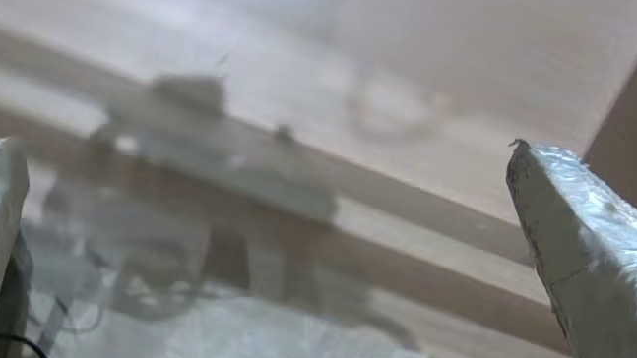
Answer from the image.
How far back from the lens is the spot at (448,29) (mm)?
448 mm.
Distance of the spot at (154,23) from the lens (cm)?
I'd say 41.4 cm.
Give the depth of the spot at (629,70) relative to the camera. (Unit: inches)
Its depth is about 18.7 in.
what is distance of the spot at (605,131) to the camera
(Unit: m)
0.480 m, roughly.
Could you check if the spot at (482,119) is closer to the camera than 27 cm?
No.
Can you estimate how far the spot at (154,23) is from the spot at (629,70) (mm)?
~327 mm
